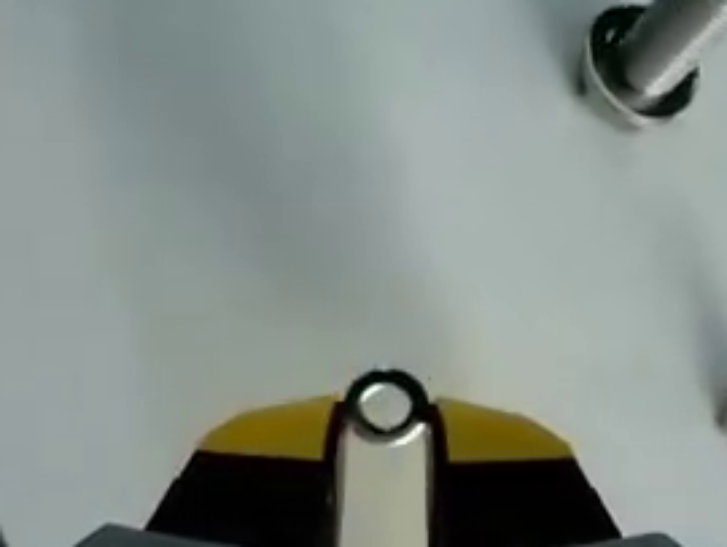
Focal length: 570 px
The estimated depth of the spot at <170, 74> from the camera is 15.5 cm.
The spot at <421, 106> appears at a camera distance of 15.1 cm.
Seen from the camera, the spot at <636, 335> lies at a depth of 14.4 cm.
